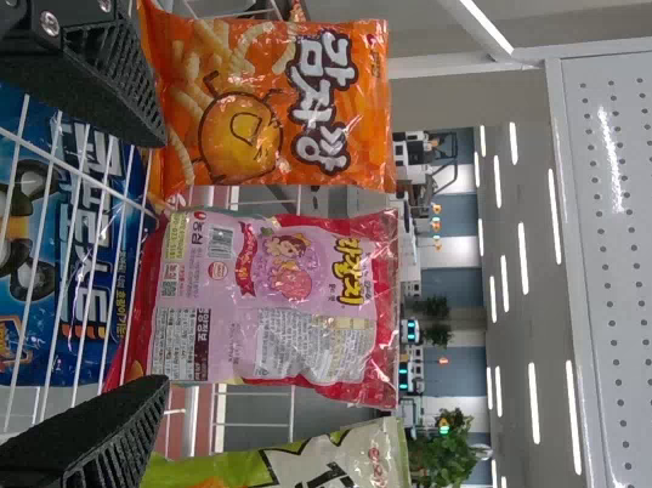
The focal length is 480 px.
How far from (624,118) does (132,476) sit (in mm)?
475

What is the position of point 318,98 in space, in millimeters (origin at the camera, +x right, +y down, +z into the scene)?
(-6, -127, 423)

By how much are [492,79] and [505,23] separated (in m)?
0.328

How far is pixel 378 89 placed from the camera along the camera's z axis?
448mm

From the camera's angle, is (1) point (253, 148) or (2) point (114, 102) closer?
(2) point (114, 102)

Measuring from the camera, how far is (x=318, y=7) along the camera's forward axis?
1.932 m

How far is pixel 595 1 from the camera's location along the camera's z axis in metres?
1.713

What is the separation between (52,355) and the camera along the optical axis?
38.7 centimetres

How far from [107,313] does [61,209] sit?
0.093 metres

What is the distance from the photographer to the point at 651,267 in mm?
386

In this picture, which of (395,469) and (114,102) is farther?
(395,469)

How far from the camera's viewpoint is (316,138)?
432mm

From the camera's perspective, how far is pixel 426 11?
1.886 metres

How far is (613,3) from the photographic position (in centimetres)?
169.8

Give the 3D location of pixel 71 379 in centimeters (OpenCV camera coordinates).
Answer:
(-20.6, 11.0, 39.5)

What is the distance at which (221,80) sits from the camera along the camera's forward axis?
0.399 metres

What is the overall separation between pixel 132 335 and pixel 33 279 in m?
0.096

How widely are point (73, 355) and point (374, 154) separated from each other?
0.308m

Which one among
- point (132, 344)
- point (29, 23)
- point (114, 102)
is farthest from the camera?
point (132, 344)

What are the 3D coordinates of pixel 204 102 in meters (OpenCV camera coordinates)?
(-0.099, -0.116, 0.400)

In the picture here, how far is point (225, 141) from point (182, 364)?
0.601 feet

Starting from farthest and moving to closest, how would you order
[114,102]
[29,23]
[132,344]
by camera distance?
[132,344], [114,102], [29,23]
